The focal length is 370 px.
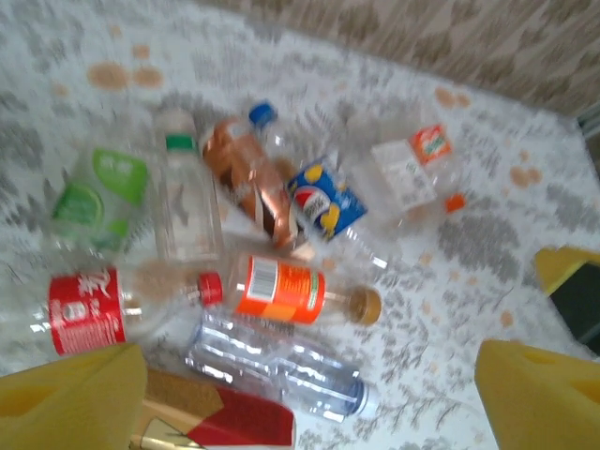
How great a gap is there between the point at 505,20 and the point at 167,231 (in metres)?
0.59

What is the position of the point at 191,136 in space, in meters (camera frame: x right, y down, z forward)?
(-0.111, -0.089, 0.363)

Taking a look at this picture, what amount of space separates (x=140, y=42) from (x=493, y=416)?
501 mm

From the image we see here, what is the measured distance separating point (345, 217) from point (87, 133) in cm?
27.9

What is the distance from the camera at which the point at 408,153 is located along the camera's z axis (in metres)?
0.45

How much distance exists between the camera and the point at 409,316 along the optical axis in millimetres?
428

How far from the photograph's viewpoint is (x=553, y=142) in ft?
2.22

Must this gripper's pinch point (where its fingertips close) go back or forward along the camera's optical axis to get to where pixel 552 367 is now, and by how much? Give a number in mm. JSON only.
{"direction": "back", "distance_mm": 20}

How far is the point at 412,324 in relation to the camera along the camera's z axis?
425mm

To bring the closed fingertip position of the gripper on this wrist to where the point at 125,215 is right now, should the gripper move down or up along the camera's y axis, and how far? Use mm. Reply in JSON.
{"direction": "up", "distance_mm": 43}

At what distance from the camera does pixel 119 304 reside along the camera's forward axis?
0.889 ft

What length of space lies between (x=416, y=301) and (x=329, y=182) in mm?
184

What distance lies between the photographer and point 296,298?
1.070ft

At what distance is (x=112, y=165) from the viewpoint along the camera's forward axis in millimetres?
311

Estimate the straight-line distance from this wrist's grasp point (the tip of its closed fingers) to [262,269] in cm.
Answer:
22.8

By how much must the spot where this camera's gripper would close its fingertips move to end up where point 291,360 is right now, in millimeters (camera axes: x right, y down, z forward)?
(-14, 99, 267)

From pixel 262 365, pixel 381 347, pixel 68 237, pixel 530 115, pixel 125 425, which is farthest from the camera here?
pixel 530 115

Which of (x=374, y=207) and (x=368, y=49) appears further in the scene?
(x=368, y=49)

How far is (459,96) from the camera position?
626 mm

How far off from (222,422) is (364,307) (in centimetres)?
17.1

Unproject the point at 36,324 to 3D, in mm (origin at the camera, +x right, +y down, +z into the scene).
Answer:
(-221, 82, 299)

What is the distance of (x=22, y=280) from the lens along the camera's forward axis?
30.6 cm

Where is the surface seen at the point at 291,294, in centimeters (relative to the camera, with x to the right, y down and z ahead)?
(-1.1, 6.1, 32.4)

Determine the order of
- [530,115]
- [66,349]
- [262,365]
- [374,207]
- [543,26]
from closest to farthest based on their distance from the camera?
[66,349]
[262,365]
[374,207]
[543,26]
[530,115]

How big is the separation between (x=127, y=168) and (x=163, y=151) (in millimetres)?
42

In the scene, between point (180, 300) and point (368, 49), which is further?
point (368, 49)

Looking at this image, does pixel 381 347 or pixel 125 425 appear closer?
pixel 125 425
